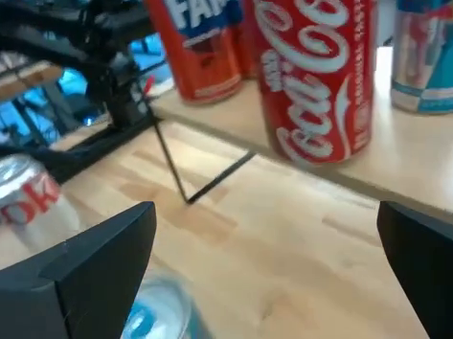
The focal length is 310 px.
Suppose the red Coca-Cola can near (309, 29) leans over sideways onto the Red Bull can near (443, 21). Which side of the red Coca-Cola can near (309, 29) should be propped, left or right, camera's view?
Right.
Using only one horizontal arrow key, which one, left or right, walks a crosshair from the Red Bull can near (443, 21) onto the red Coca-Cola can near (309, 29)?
Left.
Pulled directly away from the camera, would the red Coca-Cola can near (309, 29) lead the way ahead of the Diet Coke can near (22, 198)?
No.
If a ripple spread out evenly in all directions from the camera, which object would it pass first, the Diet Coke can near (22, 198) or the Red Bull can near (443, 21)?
The Red Bull can.
